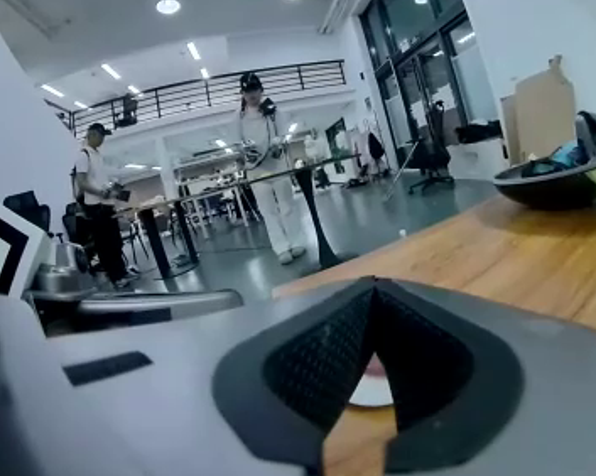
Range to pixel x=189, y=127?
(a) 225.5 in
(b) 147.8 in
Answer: a
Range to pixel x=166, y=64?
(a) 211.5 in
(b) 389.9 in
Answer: a
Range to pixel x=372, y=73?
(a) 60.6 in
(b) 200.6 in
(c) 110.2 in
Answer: b
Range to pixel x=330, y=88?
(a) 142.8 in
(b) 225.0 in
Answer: b
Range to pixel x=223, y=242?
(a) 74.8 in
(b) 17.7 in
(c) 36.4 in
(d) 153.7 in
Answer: d
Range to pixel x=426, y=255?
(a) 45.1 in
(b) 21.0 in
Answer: b
